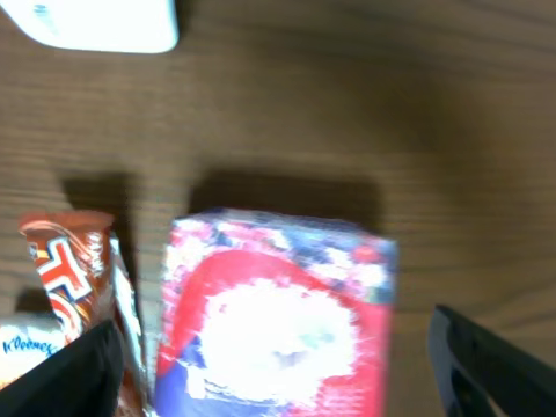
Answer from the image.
**Question:** how much to nudge the hand left or right for the packet at (x=279, y=279)
(in cm) Answer in JSON. Use signs: + is left.
**Answer:** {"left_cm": -0.8}

**Question:** Distance from the jaw tips to the packet at (x=279, y=279) along the approach axis in cm? Answer in JSON.
**Answer:** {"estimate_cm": 9.3}

